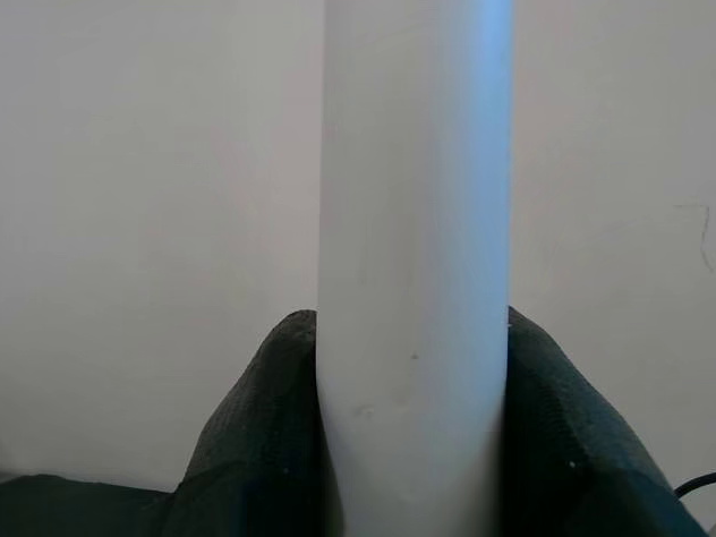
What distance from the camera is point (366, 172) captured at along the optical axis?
65 mm

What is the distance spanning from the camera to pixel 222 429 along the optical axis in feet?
0.202

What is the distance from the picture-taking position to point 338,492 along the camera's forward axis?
0.218 ft

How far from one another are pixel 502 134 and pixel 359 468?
0.052 meters

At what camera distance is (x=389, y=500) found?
0.209 feet

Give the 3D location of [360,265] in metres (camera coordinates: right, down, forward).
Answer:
(0.000, 0.000, 0.065)

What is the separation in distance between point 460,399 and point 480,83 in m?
0.044

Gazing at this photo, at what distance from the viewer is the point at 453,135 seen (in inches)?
2.46

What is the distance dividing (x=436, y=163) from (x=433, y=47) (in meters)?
0.016

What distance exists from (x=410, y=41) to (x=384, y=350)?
0.138 ft

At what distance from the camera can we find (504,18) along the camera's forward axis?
6.7cm

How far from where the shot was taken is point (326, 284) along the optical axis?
0.069m

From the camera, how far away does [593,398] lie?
63 millimetres

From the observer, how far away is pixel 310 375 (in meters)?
0.071

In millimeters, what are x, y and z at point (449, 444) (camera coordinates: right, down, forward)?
(13, 24, 64)

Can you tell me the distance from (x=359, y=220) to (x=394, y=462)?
3.4cm

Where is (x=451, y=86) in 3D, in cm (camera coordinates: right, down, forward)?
(1.3, -2.5, 6.2)
